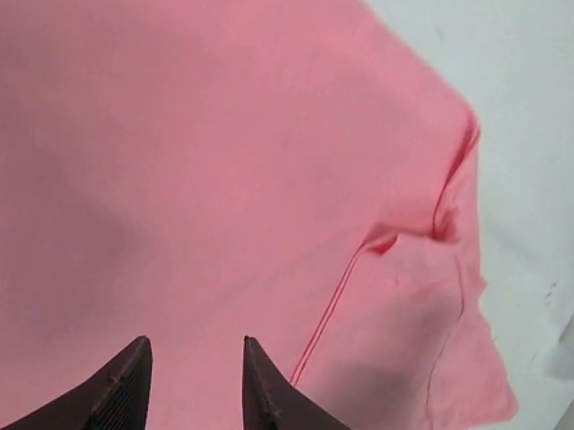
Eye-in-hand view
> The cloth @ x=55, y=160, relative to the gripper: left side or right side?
Left
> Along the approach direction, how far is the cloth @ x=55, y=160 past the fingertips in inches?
~2.9 in
